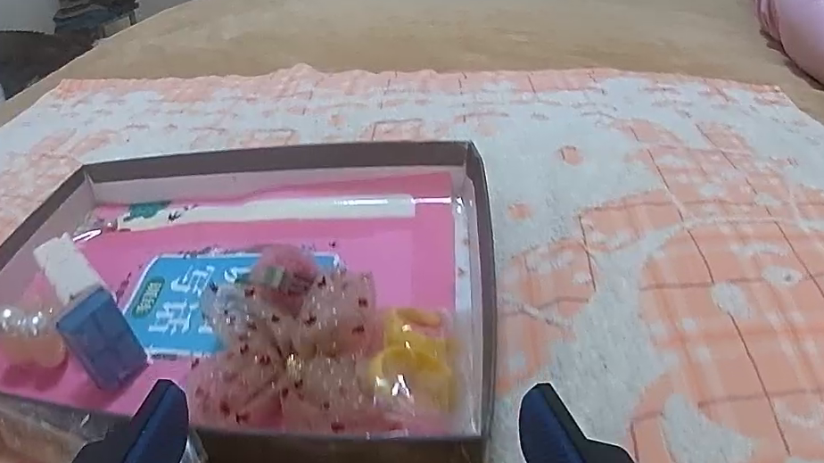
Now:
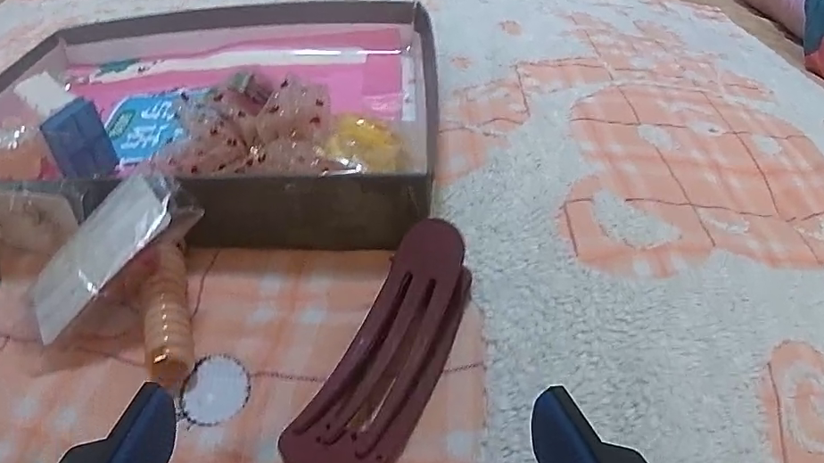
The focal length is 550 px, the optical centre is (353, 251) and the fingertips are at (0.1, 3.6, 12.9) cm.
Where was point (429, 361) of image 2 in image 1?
out of view
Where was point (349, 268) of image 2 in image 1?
out of view
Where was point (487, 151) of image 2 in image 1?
[549, 346]
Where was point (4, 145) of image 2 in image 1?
[22, 330]
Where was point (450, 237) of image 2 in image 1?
out of view
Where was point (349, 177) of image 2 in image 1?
[394, 442]
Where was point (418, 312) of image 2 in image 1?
out of view
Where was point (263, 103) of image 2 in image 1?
[300, 303]
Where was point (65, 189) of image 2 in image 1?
[84, 428]
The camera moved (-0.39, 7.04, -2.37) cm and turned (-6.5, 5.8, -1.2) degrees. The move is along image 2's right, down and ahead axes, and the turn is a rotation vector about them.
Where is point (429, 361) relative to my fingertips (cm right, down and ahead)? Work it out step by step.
Match in image 1: out of view, so can't triangulate
Estimated depth: about 17.8 cm
Right of the camera = (x - centre x) * depth / focal length = (429 - 353) * 17.8 / 550 = 2.5 cm
Down from the camera = (y - centre y) * depth / focal length = (361 - 251) * 17.8 / 550 = 3.6 cm
From the fingertips = (right, down, depth) - fingertips = (2.5, 3.6, 17.8) - (0.1, 3.6, 12.9) = (2.4, 0.0, 4.9) cm
If I closed now, would that point be between the fingertips? no
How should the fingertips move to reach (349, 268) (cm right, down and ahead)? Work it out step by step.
Match in image 1: out of view, so can't triangulate
Estimated depth: about 21.9 cm
Right of the camera = (x - centre x) * depth / focal length = (349 - 353) * 21.9 / 550 = -0.2 cm
Down from the camera = (y - centre y) * depth / focal length = (268 - 251) * 21.9 / 550 = 0.7 cm
From the fingertips = (right, down, depth) - fingertips = (-0.2, 0.7, 21.9) - (0.1, 3.6, 12.9) = (-0.3, -2.9, 9.0) cm
If I closed now, would that point be between the fingertips? no
